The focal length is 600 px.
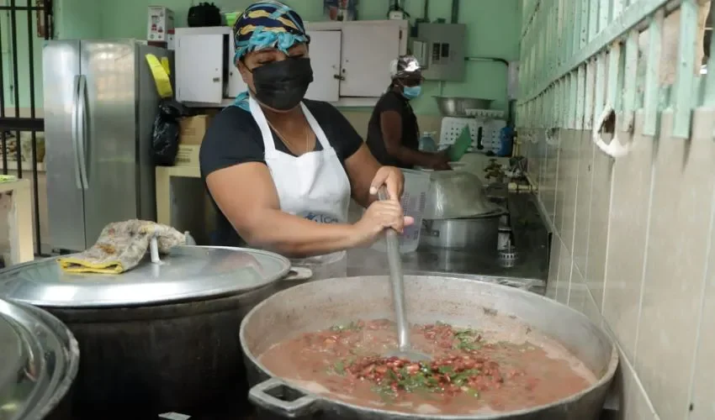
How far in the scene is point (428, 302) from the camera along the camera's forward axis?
3.55ft

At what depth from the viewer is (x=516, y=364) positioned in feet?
3.01

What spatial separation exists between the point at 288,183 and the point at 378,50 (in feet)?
10.3

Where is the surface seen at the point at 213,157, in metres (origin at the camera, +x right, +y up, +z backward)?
(-0.36, 0.13, -1.49)

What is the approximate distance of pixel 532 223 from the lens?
6.19 feet

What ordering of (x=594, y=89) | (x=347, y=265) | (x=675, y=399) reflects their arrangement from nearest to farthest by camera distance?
(x=675, y=399) < (x=594, y=89) < (x=347, y=265)

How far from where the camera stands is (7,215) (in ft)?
9.45

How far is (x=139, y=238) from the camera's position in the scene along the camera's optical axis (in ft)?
3.22

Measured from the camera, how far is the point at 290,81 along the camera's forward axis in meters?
1.58

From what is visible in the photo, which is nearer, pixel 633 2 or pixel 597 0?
pixel 633 2

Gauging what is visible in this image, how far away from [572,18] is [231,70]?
381 cm

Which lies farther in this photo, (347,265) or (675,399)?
(347,265)

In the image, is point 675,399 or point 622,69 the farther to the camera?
point 622,69

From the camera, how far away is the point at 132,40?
14.1ft

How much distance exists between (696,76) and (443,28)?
13.8ft

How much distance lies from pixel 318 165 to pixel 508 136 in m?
2.80

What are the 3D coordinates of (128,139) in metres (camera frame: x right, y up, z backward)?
(-1.69, 0.52, -4.42)

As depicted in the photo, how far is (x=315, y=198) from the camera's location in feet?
5.41

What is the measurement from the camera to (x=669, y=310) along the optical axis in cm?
59

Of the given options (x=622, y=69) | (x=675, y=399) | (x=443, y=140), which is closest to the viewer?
(x=675, y=399)

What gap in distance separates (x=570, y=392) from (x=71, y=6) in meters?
5.50

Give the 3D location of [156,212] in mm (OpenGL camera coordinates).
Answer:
(-1615, -24, -4805)

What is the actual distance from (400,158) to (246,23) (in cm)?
172
